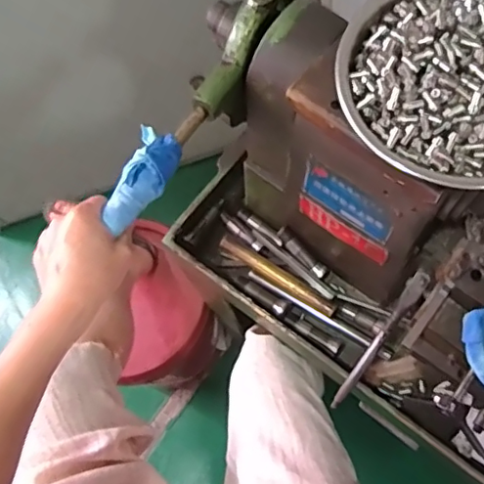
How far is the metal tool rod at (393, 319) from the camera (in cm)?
58.5
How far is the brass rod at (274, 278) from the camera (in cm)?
67.2
